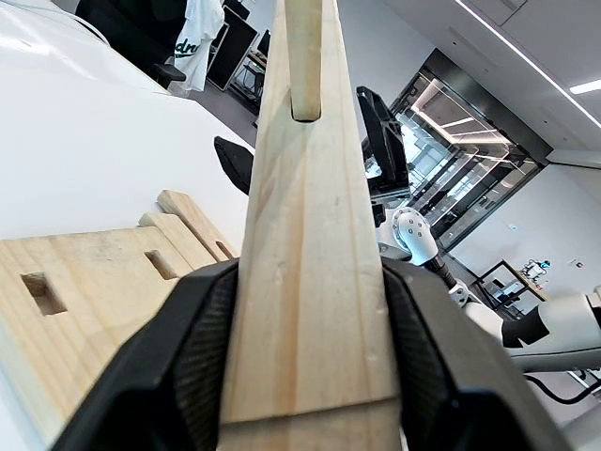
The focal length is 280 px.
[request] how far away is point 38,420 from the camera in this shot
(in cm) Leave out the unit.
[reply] 13.8
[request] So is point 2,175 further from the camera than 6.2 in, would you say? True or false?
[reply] True.
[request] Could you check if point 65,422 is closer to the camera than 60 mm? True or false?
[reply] False.
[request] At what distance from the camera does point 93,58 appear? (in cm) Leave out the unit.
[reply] 56.4
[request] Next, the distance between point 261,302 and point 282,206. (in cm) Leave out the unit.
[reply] 3.0
